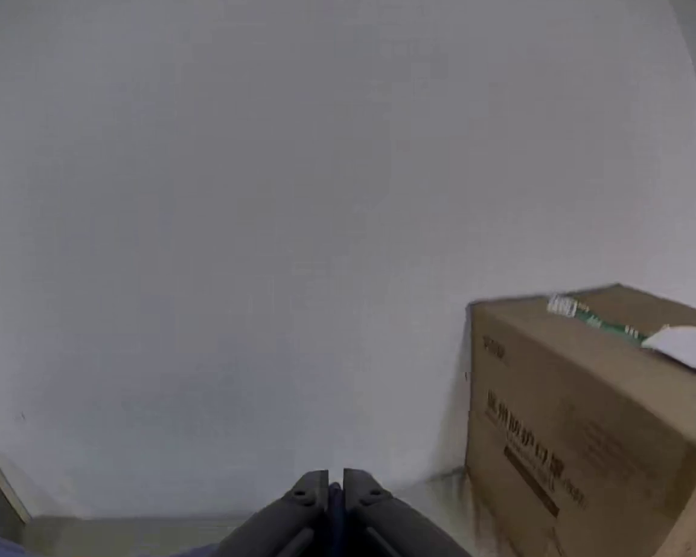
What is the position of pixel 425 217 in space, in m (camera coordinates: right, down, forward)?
(0.164, -0.131, 0.716)

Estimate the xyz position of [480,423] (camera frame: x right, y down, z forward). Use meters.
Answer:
(0.332, 0.346, 0.750)

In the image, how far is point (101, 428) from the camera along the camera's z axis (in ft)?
2.179

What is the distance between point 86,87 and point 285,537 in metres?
0.900

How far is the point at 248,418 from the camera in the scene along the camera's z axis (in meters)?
0.726

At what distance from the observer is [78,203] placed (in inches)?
23.25

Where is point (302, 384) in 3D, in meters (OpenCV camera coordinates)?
(-0.103, 0.236, 0.736)

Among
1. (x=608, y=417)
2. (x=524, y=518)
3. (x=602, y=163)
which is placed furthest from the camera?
(x=602, y=163)

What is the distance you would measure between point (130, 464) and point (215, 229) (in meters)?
0.655

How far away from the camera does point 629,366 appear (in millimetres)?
381

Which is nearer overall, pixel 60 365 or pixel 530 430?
pixel 530 430

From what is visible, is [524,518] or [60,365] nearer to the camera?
[524,518]

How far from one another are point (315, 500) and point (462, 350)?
77.2 centimetres

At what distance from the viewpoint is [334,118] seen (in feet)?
2.152

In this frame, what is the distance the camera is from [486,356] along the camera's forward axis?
71.2cm

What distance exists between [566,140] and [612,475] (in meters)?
0.743

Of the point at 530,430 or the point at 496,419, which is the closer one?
the point at 530,430

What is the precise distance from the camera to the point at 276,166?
25.79 inches

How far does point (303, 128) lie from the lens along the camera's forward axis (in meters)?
0.650

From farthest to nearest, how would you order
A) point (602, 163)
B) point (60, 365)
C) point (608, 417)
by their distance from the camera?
point (602, 163) > point (60, 365) > point (608, 417)

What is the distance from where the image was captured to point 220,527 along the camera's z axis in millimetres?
695

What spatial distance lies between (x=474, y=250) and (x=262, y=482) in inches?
30.49

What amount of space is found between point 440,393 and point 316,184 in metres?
0.567
